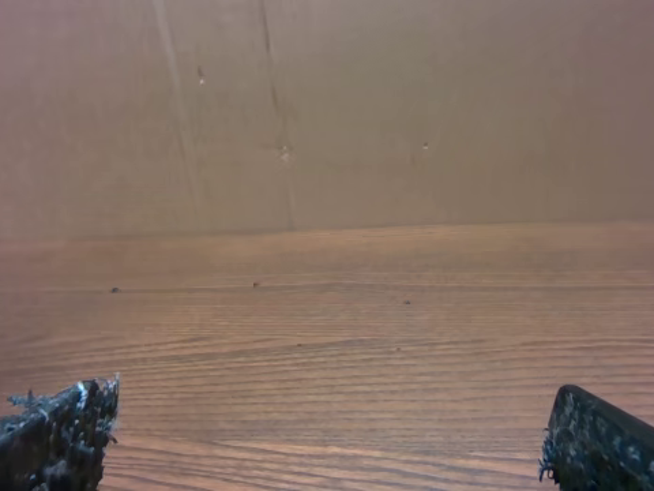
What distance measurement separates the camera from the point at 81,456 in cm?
8.2

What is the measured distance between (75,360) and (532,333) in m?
0.428

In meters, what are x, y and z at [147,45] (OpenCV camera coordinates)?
(-0.236, -0.264, 0.585)

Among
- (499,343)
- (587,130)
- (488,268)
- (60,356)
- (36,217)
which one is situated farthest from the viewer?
(36,217)

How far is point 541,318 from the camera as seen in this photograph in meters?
0.403

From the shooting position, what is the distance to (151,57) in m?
0.591

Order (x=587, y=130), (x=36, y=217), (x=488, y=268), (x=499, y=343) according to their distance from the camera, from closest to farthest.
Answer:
(x=499, y=343), (x=488, y=268), (x=587, y=130), (x=36, y=217)

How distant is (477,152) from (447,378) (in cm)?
33.4

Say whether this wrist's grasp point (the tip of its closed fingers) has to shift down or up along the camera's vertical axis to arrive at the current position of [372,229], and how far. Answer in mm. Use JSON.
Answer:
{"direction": "up", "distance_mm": 56}

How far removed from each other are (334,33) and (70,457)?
0.555 metres

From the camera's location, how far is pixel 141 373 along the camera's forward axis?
1.319ft

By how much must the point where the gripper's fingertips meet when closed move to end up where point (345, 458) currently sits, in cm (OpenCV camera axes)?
(1.1, 10.9, 20.2)

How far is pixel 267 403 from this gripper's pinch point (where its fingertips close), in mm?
275

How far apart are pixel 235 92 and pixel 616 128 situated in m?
0.488

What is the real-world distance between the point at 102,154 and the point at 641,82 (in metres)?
0.722

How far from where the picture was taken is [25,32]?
604 millimetres

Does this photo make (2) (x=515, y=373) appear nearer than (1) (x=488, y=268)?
Yes

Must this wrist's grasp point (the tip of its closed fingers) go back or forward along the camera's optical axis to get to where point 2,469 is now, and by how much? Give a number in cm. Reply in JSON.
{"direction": "back", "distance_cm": 3.1}

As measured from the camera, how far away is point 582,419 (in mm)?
81

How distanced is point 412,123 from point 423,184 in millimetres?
84

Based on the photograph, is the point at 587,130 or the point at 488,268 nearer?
the point at 488,268

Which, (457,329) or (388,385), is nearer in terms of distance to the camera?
(388,385)

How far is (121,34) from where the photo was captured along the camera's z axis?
585 mm

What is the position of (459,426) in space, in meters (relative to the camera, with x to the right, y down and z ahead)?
(0.094, 0.127, 0.309)

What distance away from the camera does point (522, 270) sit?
481 millimetres

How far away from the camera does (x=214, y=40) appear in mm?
569

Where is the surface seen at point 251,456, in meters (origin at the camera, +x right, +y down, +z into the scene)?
(-0.052, 0.146, 0.307)
